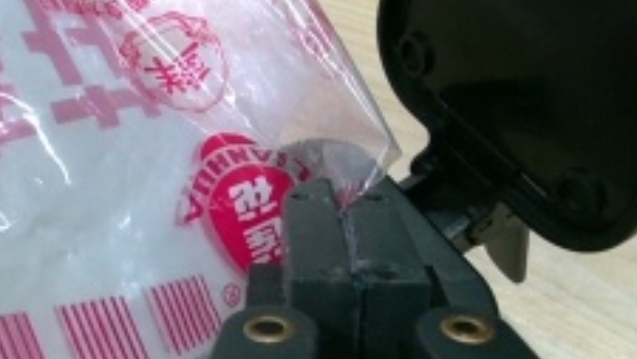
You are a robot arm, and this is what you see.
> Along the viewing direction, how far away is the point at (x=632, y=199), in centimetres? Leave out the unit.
10.3
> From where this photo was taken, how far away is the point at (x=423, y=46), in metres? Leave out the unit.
0.138
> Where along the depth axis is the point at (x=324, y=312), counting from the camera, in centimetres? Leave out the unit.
7.9
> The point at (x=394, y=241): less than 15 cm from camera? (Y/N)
Y
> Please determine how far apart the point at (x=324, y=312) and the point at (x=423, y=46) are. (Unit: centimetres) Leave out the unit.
7.8
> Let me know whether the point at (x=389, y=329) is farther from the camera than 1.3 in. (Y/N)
Y
